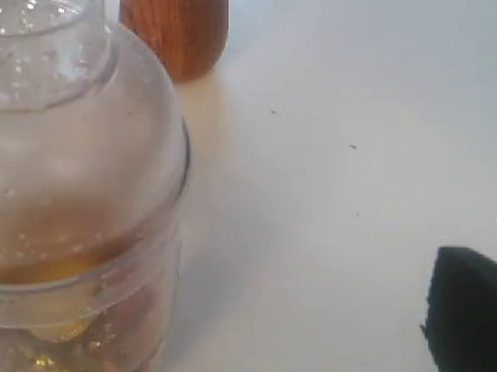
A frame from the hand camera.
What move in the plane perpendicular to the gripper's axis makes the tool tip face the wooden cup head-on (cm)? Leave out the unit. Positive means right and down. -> -0.8, -0.9
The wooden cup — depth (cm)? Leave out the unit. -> 36.4
